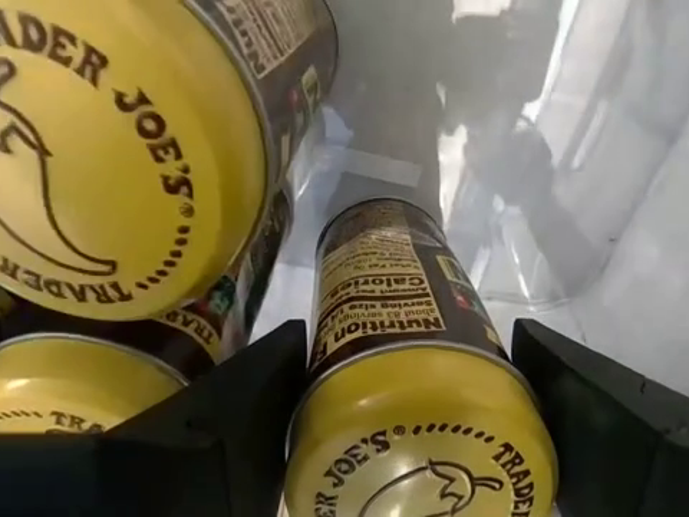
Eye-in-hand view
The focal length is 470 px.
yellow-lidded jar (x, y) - (402, 388)
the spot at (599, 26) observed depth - 14.2 cm
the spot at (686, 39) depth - 14.1 cm
